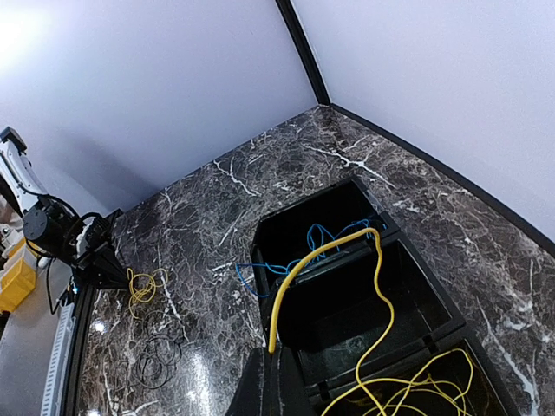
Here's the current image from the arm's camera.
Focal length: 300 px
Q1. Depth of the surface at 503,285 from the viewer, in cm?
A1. Its depth is about 25.3 cm.

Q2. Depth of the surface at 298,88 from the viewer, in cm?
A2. Its depth is about 83.3 cm.

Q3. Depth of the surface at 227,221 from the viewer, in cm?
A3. Its depth is about 56.3 cm.

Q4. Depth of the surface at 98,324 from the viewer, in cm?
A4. Its depth is about 48.6 cm.

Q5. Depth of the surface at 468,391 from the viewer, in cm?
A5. Its depth is about 18.6 cm.

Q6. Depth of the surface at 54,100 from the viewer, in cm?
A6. Its depth is about 64.0 cm.

